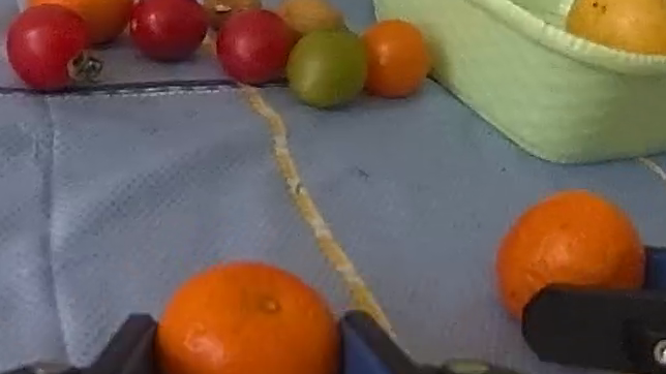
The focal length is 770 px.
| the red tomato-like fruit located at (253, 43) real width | 2.7 centimeters |
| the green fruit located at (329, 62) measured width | 2.8 centimeters |
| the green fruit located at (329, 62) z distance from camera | 27.0 centimeters |
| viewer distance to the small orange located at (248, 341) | 13.9 centimeters |
